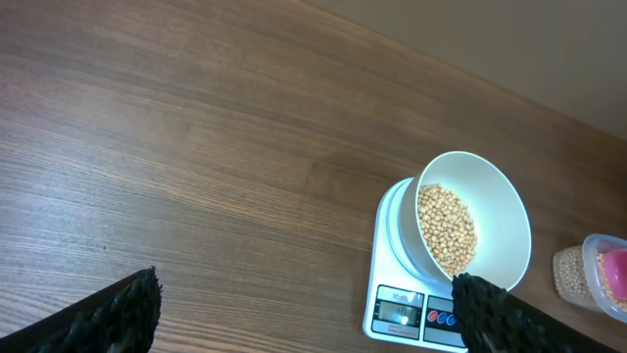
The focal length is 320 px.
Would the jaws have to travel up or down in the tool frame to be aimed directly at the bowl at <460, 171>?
To aim directly at the bowl at <460, 171>, the end effector must shift, in its own frame, down.
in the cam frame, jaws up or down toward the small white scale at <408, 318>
Judging by the wrist camera, the tool tip reaches alignment with the small white scale at <408, 318> by moving down.
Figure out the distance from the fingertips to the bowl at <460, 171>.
The bowl at <460, 171> lies roughly 37.3 centimeters from the fingertips.
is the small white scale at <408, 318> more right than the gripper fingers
yes
